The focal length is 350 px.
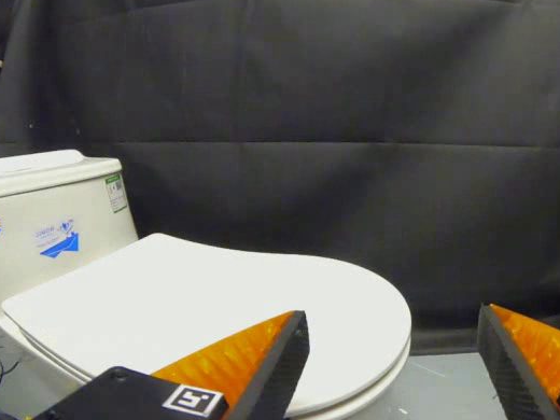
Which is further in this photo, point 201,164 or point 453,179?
point 201,164

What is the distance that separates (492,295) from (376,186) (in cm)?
43.1

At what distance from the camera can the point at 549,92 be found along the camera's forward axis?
0.561 m

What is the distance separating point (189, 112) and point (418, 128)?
506 mm

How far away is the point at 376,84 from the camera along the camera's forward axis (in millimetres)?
657

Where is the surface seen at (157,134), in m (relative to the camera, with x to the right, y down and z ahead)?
(-0.298, -0.188, 0.785)

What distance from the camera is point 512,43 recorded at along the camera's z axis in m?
0.556

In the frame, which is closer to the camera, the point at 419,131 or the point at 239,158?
the point at 419,131

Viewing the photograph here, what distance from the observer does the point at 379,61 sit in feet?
2.108

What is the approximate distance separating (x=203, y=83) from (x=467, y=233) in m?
0.704

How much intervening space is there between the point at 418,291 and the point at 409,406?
326 millimetres

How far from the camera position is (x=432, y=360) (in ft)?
2.134

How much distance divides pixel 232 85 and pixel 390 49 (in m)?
0.351

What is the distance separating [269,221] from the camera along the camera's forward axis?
781mm

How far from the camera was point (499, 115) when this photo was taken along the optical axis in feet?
1.998

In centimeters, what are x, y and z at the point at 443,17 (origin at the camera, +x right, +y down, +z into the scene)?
(31.8, -46.9, 58.2)

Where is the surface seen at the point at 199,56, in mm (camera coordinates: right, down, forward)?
(-207, -381, 725)

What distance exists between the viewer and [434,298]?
2.473 ft

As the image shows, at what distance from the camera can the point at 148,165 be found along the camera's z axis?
808 millimetres

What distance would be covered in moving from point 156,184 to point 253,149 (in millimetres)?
266

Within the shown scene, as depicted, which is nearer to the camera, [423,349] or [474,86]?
[474,86]
